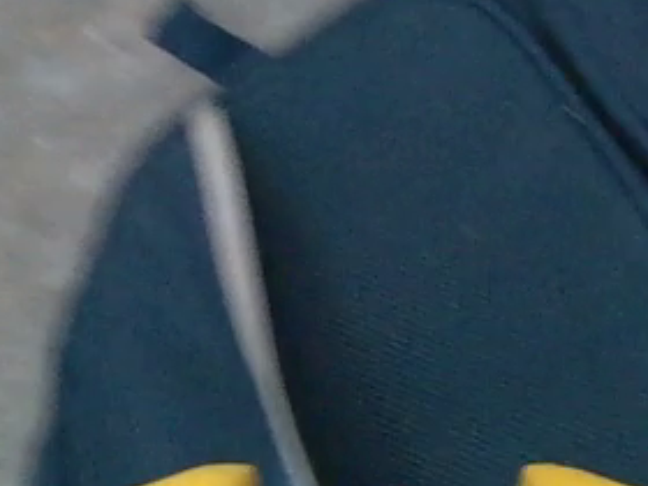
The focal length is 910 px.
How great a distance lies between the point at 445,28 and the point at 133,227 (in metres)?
0.12

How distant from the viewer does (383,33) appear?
30.1 cm

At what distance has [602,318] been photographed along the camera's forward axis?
0.24 metres

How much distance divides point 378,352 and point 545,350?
5.0cm

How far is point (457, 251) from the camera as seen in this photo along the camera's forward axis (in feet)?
0.87

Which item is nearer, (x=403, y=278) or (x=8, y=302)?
(x=403, y=278)

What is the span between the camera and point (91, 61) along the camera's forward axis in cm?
49.4

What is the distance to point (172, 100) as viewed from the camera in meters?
0.46

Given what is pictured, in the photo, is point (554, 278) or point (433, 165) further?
point (433, 165)

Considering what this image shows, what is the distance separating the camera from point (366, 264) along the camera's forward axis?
0.28 meters

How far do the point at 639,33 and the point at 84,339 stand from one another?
7.83 inches

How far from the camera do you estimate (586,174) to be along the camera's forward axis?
250 mm

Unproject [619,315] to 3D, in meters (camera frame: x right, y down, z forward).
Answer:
(0.078, 0.019, 0.237)

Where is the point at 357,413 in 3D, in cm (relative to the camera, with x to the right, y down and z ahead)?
(1.0, 4.9, 26.6)

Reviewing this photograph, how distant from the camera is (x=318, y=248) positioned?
287 mm

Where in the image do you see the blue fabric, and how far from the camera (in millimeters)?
(565, 315), 244 millimeters

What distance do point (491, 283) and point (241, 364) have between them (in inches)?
2.94

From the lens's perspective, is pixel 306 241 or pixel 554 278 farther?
pixel 306 241
